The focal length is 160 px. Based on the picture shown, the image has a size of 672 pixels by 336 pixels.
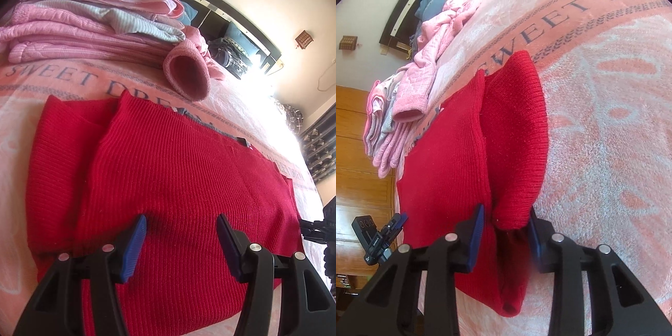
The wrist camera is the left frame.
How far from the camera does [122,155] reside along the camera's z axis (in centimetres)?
14.5

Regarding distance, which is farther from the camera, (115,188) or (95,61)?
(95,61)

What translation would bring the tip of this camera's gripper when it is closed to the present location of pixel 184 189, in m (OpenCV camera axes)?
(0.006, -0.019, 0.029)

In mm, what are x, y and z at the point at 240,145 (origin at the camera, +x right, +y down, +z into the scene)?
(141, -46, 288)

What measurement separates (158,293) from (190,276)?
0.103 ft

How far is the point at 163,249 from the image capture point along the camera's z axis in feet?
0.381

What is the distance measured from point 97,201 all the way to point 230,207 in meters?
0.142

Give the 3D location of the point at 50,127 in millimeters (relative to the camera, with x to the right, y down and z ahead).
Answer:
(-109, -38, 114)

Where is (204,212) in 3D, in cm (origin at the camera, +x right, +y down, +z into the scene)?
(3.6, 4.4, 15.0)

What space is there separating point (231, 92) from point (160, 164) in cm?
54.4

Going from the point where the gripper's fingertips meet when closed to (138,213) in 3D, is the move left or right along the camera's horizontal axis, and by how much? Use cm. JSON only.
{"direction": "left", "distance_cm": 3.5}

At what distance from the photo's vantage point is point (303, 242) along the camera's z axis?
258 millimetres

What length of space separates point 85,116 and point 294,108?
283.7 centimetres

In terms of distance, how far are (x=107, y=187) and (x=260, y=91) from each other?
1546mm

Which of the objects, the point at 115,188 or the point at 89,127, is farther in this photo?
the point at 89,127

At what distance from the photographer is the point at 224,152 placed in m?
0.241

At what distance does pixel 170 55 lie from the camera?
0.228m

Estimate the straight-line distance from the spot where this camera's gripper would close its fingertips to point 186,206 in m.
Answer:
0.019

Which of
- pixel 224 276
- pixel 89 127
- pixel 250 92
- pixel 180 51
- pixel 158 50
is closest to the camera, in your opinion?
pixel 224 276

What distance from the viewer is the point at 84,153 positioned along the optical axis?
0.131 metres

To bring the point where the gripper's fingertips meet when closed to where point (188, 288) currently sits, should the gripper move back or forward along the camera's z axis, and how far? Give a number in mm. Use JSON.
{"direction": "back", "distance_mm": 28}

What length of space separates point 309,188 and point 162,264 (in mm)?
792

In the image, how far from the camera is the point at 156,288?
0.091 m

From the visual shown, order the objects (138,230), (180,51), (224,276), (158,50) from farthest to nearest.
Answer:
(158,50)
(180,51)
(224,276)
(138,230)

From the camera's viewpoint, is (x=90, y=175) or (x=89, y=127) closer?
(x=90, y=175)

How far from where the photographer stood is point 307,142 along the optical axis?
1.908 m

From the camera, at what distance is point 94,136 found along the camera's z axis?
0.145 meters
